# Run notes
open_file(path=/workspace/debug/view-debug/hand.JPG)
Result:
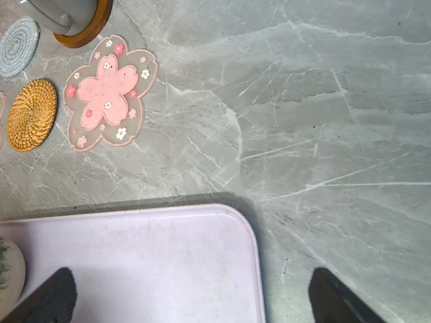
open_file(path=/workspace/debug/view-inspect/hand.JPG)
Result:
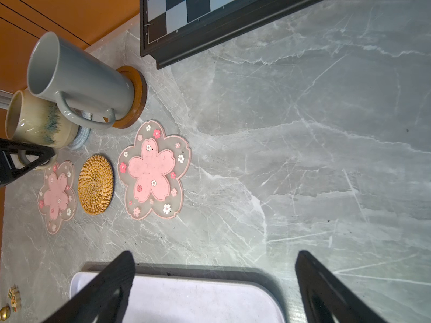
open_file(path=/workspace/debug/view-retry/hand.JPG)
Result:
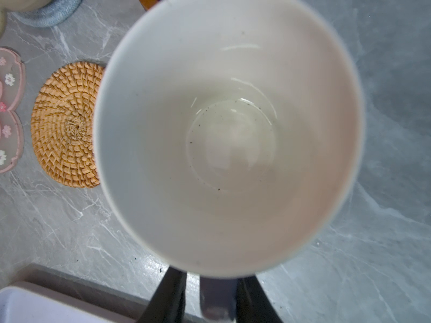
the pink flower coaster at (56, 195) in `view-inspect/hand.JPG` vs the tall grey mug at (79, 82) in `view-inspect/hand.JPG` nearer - the tall grey mug
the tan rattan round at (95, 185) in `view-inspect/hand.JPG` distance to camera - 348 mm
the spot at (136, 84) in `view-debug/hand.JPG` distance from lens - 305 mm
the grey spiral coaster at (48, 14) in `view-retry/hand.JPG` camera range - 163 mm
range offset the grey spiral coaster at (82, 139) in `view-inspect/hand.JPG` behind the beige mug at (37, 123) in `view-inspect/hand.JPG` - 78 mm
